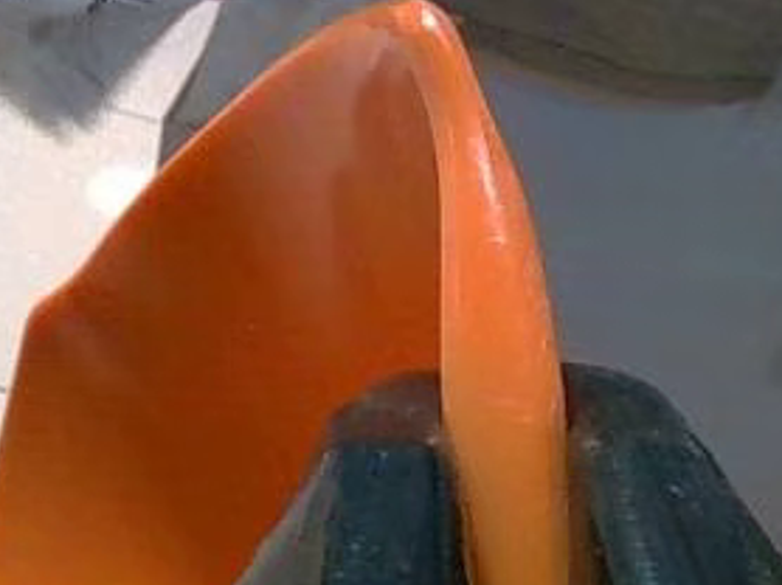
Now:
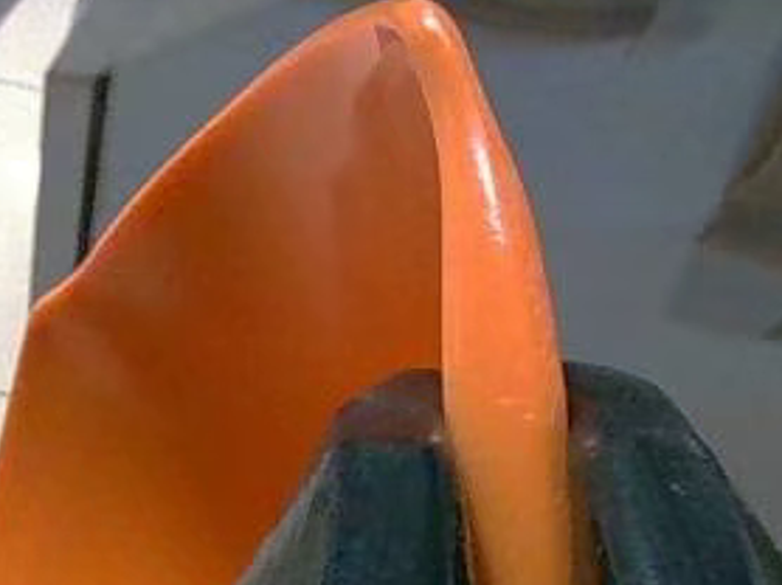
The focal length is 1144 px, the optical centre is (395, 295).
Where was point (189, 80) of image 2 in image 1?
hidden
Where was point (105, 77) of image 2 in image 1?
hidden
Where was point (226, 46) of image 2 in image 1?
hidden
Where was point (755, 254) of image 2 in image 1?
out of view
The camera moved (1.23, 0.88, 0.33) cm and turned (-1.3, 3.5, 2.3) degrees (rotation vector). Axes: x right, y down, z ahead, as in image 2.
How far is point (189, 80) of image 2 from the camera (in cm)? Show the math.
Match in image 1: hidden, so can't triangulate
Estimated depth ≈ 37.7 cm
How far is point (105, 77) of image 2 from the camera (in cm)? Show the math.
Match in image 1: hidden, so can't triangulate
Estimated depth ≈ 38.1 cm
